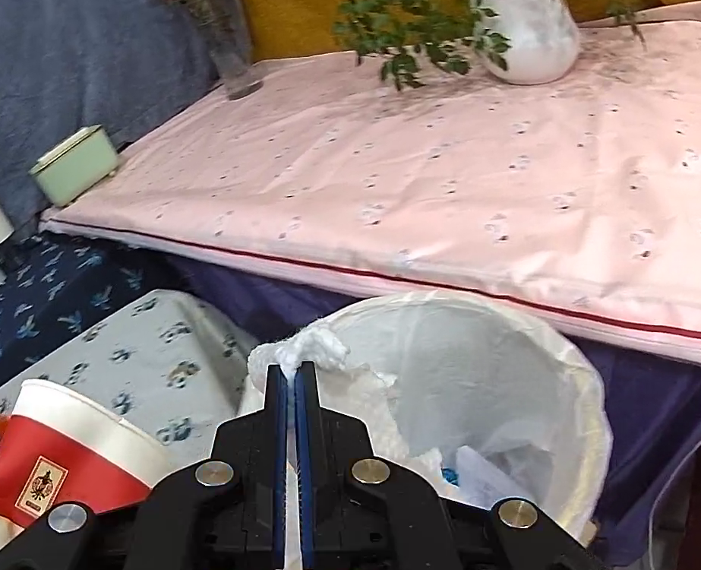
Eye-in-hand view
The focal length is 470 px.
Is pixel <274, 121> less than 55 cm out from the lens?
No
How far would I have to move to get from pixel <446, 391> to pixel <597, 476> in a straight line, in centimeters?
Roughly 22.2 cm in a straight line.
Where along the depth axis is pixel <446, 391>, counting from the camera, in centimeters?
The camera is 44.1 cm from pixel <446, 391>.
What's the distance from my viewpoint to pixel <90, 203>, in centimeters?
Estimated at 82.2 cm.
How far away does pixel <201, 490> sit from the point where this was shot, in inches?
It's 2.8 in away.
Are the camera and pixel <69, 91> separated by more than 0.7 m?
Yes
